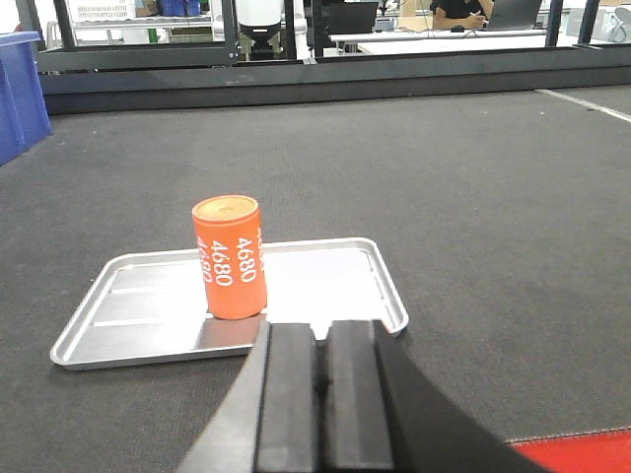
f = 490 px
is the camera less than 50 centimeters away from the capacitor at pixel (229, 257)
Answer: yes
What depth would a depth sensor at the camera report for the tray at pixel (149, 315) in centimetres? Just the number.
Answer: 36.5
How far is point (611, 182) from where the picture was taken in centimetres? Just the number.
Answer: 58.9
